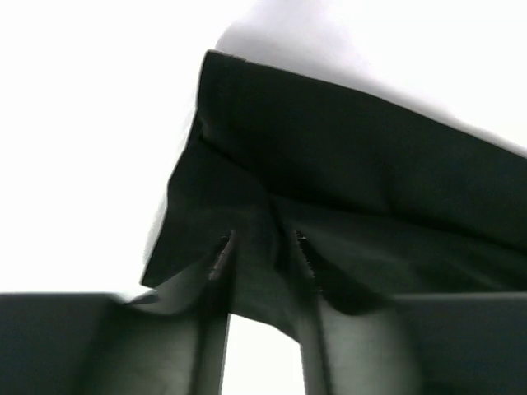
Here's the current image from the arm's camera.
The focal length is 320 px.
Q1. teleop check: sideways distance from claw to the black cloth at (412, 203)?
A) left 9.1 cm B) right 9.1 cm
A1. B

Q2. Advance the TCP 5 cm along its approach direction: would it remain short of the black cloth?
A) No B) Yes
A2. A

